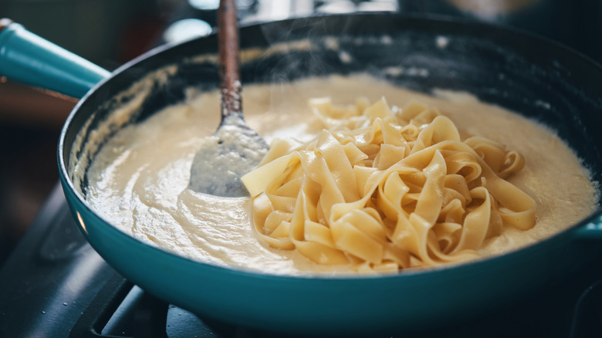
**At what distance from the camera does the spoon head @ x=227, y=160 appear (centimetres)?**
Looks like 46.2 cm.

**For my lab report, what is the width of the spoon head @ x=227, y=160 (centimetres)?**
About 4.3 cm across.

